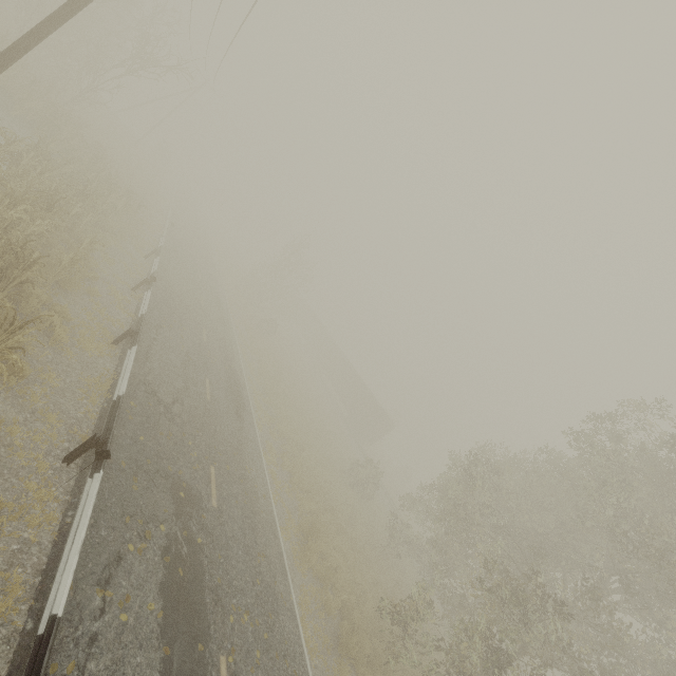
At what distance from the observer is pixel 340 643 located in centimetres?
1119

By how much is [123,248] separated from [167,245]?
25.0ft

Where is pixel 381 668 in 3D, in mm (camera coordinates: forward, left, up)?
(12414, -1610, -12123)

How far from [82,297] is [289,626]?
12130 mm

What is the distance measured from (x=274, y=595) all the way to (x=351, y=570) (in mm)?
7076

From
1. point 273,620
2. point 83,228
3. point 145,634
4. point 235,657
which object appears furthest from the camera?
point 83,228

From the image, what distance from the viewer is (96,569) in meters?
6.02

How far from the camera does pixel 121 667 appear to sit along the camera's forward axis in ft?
17.6

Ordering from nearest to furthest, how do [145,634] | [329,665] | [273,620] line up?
[145,634], [273,620], [329,665]

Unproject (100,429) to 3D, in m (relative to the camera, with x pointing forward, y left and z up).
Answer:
(8.26, 5.79, -2.23)

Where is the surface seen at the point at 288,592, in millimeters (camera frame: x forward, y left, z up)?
(10555, 1534, -7933)

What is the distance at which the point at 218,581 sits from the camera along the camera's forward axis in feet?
26.7

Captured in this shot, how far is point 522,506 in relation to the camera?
17844 millimetres

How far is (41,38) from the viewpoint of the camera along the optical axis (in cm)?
828

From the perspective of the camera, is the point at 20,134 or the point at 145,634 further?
the point at 20,134

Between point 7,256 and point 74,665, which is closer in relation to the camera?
point 74,665

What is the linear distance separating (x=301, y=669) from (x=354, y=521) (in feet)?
40.7

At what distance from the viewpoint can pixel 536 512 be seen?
57.1 ft

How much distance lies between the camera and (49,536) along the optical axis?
19.2 ft

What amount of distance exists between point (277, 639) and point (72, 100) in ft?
100

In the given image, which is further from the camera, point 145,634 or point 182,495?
point 182,495

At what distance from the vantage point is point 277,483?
15.0 meters
